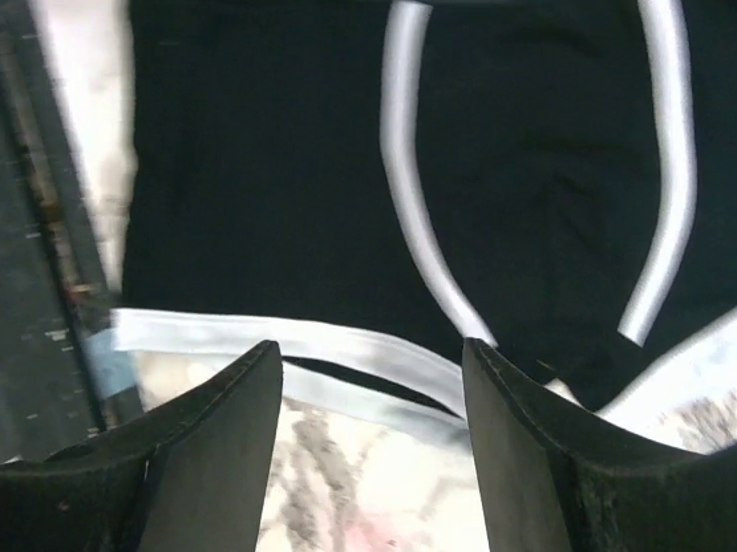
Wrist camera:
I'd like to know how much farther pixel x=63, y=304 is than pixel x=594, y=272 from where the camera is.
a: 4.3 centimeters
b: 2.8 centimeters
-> a: 4.3 centimeters
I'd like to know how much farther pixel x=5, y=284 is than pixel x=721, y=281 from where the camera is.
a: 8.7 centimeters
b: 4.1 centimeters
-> b: 4.1 centimeters
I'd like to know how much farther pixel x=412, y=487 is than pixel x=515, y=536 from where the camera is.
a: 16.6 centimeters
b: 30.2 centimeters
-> a: 16.6 centimeters
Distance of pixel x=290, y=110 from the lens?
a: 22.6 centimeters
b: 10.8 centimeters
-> a: 22.6 centimeters
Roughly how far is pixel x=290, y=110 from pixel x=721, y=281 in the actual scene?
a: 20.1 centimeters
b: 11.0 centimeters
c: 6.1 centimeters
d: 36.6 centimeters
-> a: 20.1 centimeters
